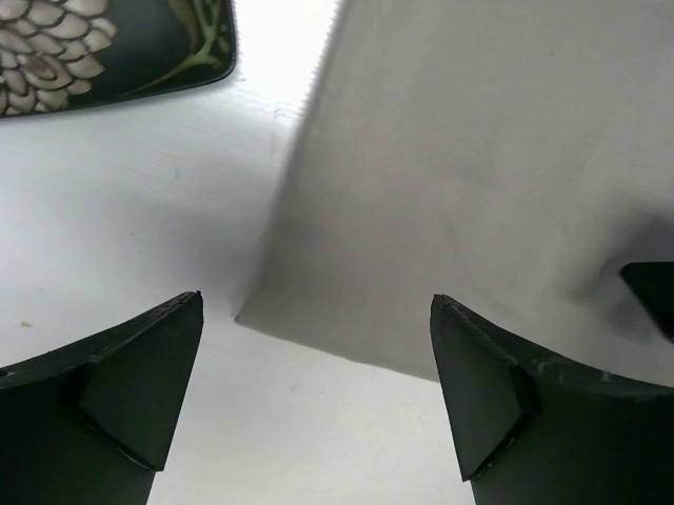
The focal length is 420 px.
The placemat near (474, 158) sits 289 millimetres from the camera.
The spot at pixel (530, 443) sits 76 millimetres from the camera.
The nearer to the camera, of the spot at pixel (413, 336) and the spot at pixel (182, 144), is the spot at pixel (182, 144).
